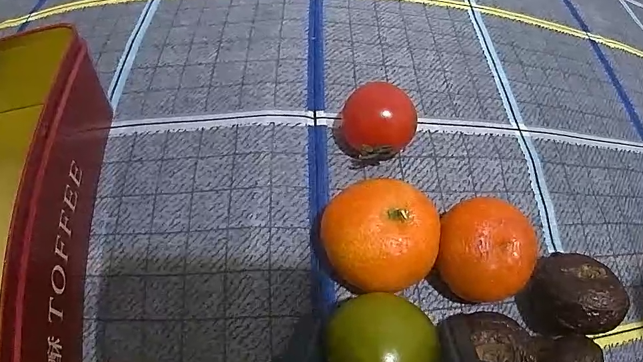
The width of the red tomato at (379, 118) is 3.1cm.
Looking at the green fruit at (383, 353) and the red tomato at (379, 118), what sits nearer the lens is the green fruit.
